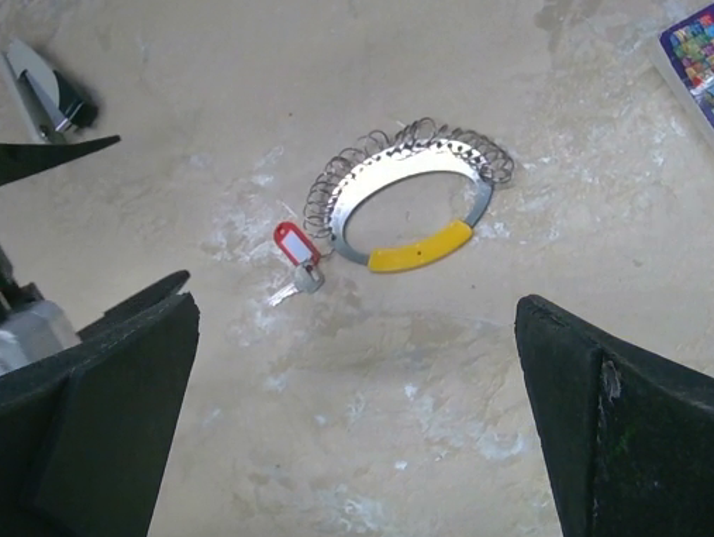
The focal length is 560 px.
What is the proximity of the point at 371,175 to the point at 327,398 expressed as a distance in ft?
0.573

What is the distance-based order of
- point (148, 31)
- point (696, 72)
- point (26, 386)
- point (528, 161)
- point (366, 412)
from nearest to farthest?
point (26, 386) < point (696, 72) < point (528, 161) < point (366, 412) < point (148, 31)

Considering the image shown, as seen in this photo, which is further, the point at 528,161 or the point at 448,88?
the point at 448,88

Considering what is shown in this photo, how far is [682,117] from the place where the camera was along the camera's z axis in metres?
0.352

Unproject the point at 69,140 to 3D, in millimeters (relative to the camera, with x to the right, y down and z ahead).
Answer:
(-297, -133, 563)

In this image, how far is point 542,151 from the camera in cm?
38.3

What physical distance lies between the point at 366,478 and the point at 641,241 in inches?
9.88

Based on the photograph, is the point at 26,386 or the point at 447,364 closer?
the point at 26,386

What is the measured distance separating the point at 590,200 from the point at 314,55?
0.253 metres

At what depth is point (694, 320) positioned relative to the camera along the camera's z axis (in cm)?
33.9

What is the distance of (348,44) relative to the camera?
0.451 metres

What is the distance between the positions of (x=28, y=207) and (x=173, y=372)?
0.542 meters

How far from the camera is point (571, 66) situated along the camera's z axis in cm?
38.2

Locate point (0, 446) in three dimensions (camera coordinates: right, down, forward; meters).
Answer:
(-0.046, 0.023, 0.072)

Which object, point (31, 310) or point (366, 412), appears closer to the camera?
point (31, 310)

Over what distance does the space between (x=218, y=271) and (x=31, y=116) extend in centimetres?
26.6

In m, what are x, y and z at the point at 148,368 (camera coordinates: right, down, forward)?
(-0.045, 0.022, 0.121)

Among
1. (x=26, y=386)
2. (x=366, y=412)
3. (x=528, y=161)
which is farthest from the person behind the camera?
(x=366, y=412)

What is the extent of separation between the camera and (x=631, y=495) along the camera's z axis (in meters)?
0.089

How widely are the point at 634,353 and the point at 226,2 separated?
0.513 metres

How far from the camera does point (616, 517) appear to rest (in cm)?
9.4

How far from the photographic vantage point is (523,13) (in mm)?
398

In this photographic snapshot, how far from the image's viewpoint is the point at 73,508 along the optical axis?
0.296ft
